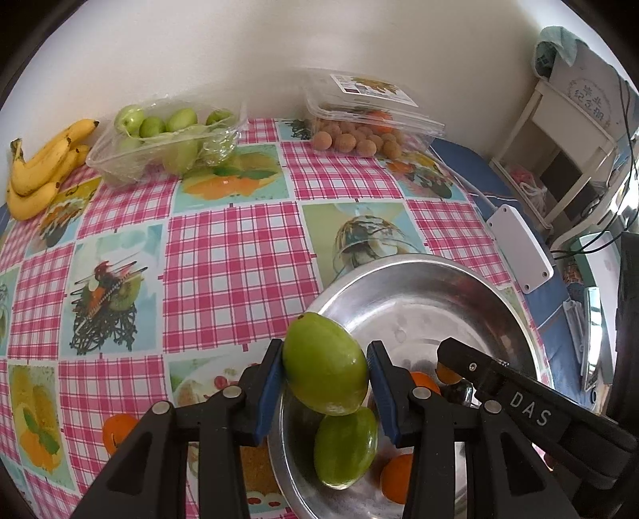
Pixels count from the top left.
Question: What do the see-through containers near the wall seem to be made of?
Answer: Clear plastic

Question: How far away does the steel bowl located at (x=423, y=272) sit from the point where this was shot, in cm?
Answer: 18.7 centimeters

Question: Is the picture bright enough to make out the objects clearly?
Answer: Yes, the scene is well lit and most objects look reasonably sharp.

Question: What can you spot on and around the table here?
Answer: There are bananas, plastic containers of green and brown fruit, a metal bowl holding green and orange fruit, a white device with a cable, and a black gripper.

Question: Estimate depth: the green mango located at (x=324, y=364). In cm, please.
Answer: 9.8 centimeters

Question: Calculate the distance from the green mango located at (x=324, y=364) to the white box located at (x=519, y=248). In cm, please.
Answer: 30.3 centimeters

